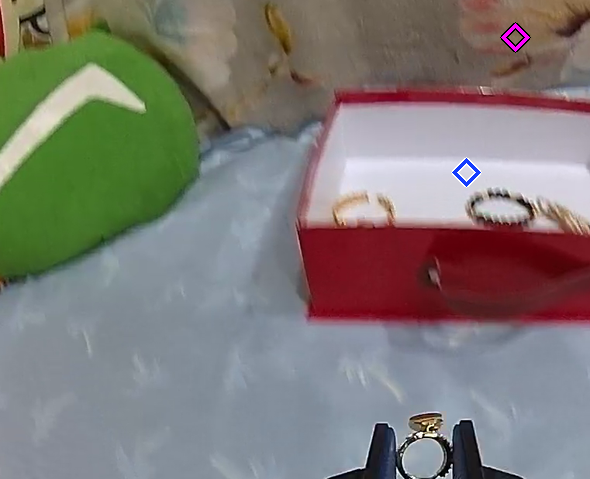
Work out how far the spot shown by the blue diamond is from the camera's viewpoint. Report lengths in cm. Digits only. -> 50.3
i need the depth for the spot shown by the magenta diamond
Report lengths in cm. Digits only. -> 50.1
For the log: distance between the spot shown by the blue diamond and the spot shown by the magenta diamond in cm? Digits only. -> 18.9
